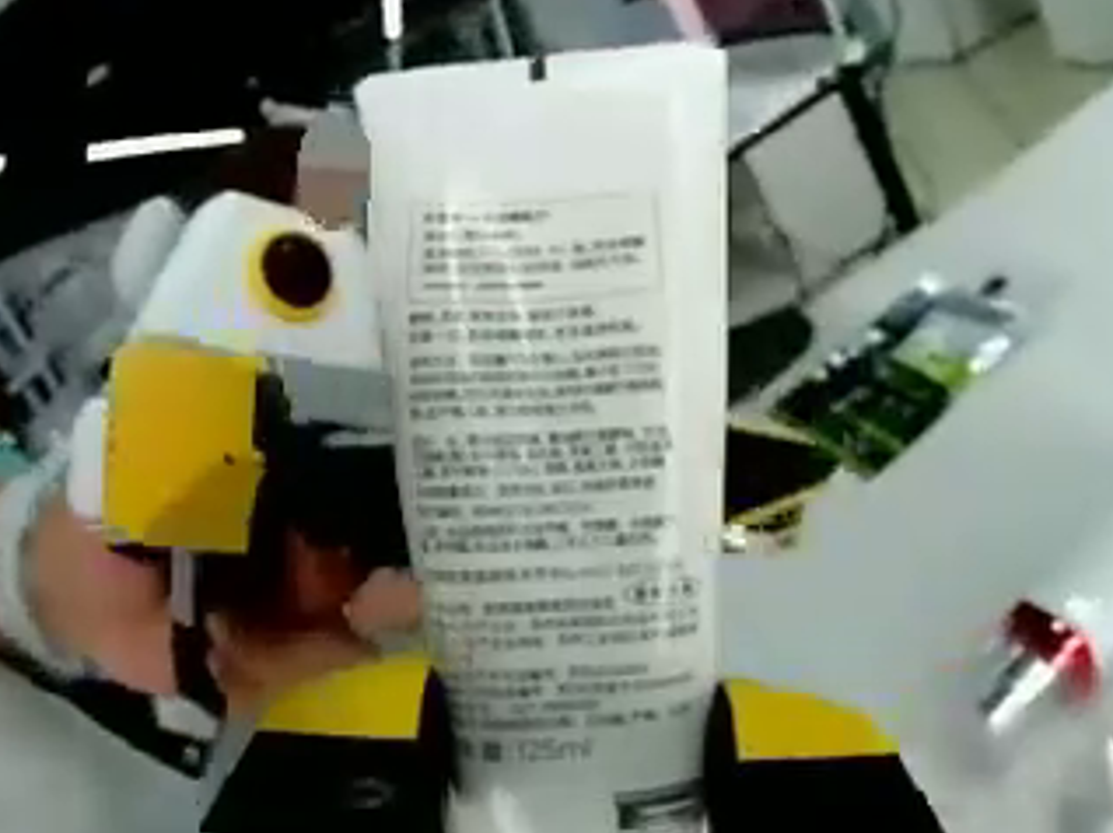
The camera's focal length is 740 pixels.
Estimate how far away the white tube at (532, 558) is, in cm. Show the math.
True size ≈ 4.2 cm
Edge pixels: (414, 558), (715, 558)
Size in the image = 715 − 414 = 301 px
Depth = focal length × true size ÷ size in the image = 740 × 4.2 ÷ 301 = 10.3 cm
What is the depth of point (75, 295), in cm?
357.1
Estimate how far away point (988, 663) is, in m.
0.238
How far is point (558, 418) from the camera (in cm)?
10.2
